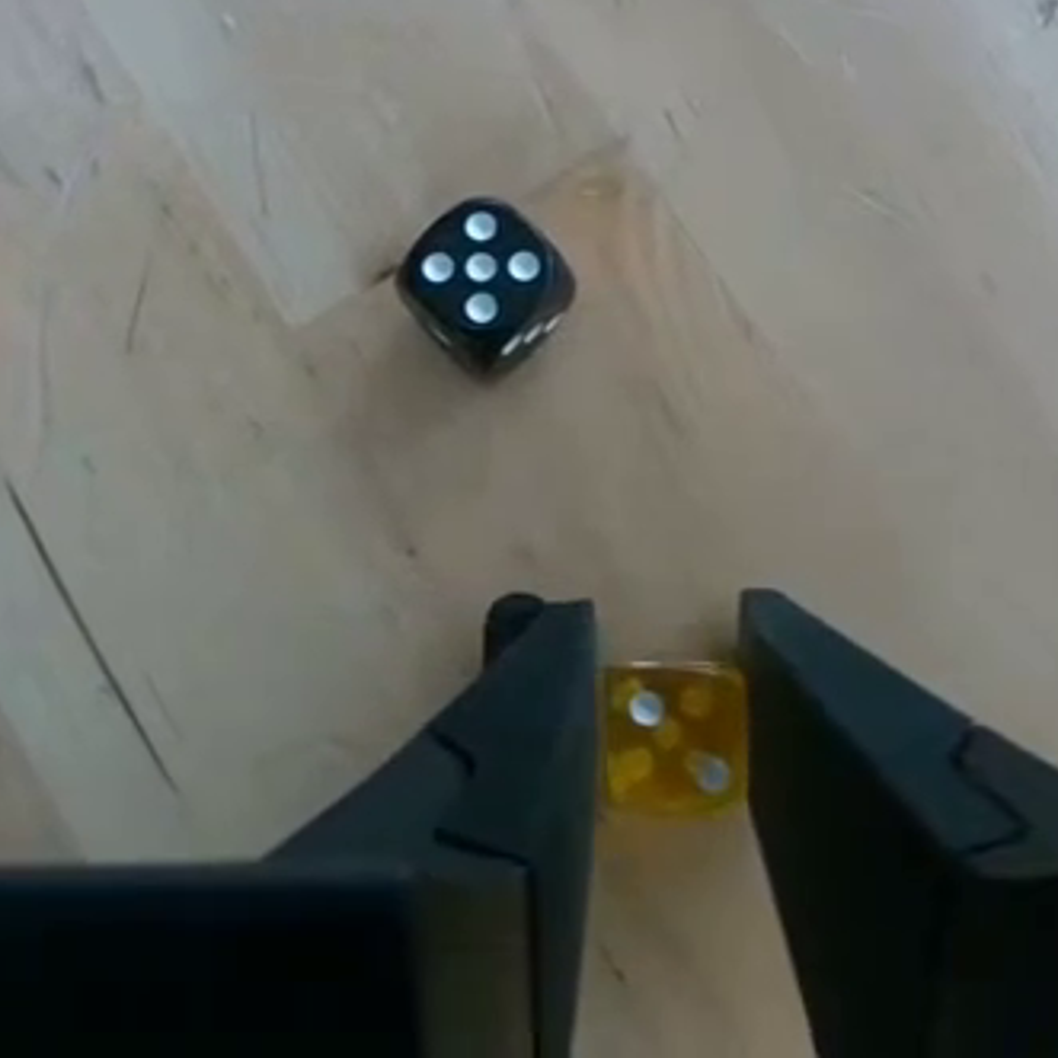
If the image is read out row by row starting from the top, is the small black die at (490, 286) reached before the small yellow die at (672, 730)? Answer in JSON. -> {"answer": "yes"}
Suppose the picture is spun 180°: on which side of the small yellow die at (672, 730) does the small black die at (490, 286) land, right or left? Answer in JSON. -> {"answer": "right"}
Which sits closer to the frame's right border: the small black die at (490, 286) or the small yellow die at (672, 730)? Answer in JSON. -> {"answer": "the small yellow die"}
